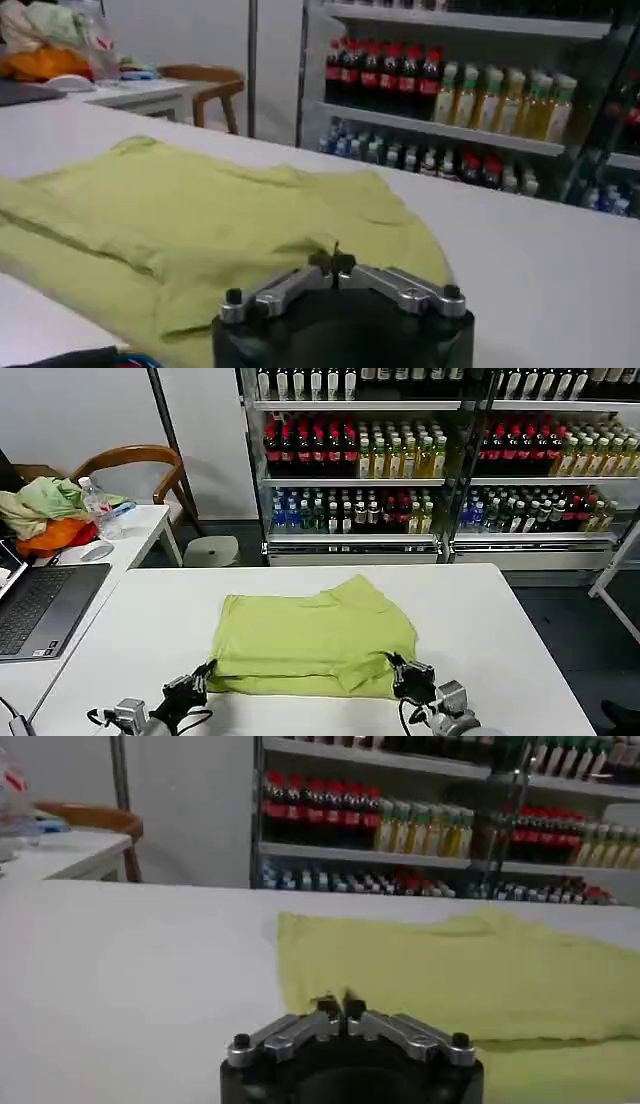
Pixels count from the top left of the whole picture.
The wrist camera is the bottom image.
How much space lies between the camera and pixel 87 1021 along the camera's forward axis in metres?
0.25

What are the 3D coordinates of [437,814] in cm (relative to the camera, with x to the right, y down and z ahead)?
(47.0, -44.3, 132.8)

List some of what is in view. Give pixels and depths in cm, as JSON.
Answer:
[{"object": "T-shirt", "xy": [450, 971], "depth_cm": 38.0}]

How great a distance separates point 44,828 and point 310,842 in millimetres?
799

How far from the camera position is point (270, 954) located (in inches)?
14.63

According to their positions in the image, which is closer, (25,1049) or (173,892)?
(25,1049)

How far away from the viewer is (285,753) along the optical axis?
1430mm

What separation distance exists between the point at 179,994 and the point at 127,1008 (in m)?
0.04

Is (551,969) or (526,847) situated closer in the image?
(551,969)

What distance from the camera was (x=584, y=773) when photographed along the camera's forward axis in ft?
4.63

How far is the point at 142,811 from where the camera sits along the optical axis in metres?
1.64

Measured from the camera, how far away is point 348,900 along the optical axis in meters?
0.57

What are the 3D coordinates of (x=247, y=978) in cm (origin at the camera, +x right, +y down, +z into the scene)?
(-7.2, 5.3, 32.4)

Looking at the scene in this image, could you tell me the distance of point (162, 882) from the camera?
5.882 ft

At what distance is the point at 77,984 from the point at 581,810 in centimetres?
231.2

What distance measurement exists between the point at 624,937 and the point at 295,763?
132.3 centimetres

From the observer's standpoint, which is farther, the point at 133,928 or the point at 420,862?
the point at 420,862

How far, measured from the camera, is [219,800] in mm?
1664
